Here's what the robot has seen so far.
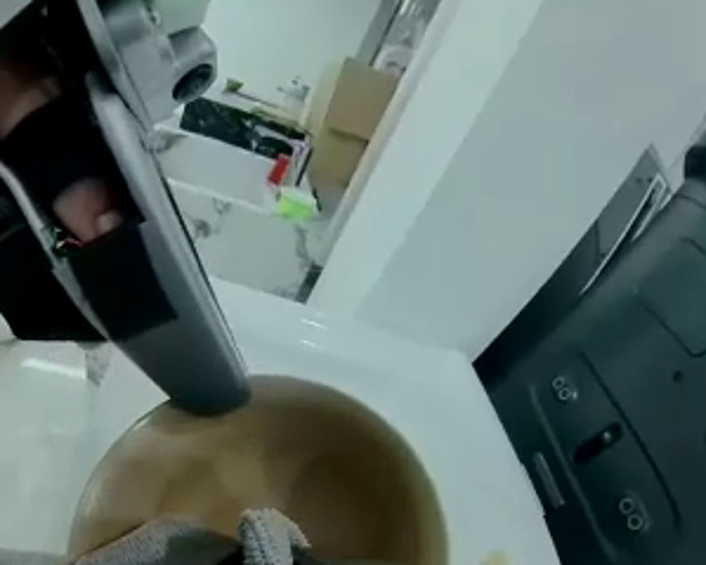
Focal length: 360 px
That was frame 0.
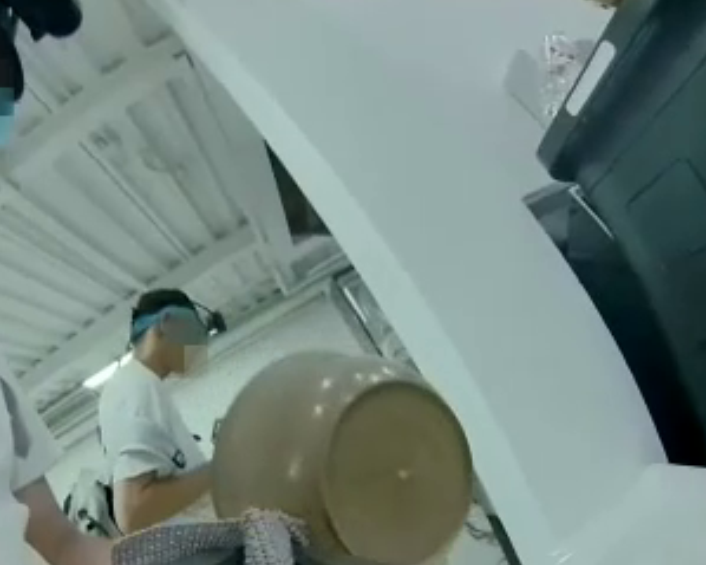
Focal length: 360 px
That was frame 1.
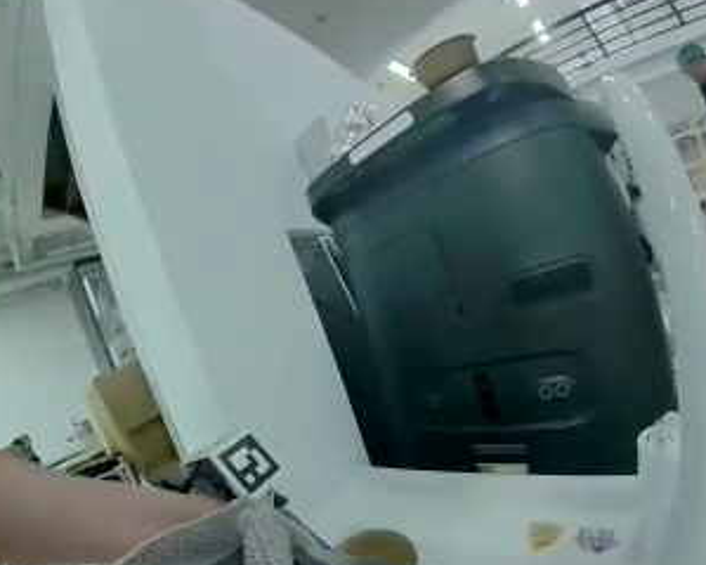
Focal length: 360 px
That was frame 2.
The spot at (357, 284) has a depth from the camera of 759 mm.
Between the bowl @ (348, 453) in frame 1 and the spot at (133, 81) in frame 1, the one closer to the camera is the bowl @ (348, 453) in frame 1.
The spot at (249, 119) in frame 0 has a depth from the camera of 1387 mm.
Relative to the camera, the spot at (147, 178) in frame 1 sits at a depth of 2004 mm.
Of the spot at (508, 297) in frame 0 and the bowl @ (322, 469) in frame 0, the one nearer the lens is the bowl @ (322, 469) in frame 0.
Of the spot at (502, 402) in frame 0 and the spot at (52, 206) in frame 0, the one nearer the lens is the spot at (52, 206) in frame 0.
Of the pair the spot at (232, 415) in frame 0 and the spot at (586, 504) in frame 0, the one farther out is the spot at (586, 504) in frame 0.
